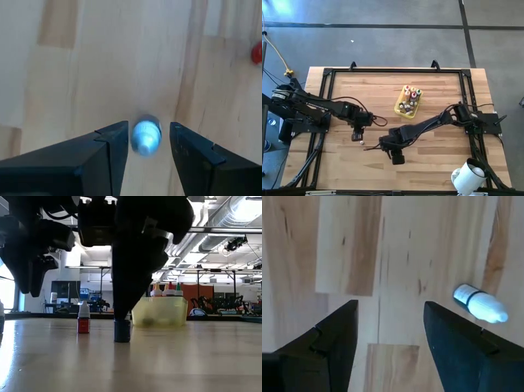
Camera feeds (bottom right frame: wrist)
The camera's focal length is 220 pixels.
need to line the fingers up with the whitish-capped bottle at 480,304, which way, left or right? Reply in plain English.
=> Looks like right.
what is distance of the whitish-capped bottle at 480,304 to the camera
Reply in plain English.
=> The depth is 5.6 in.
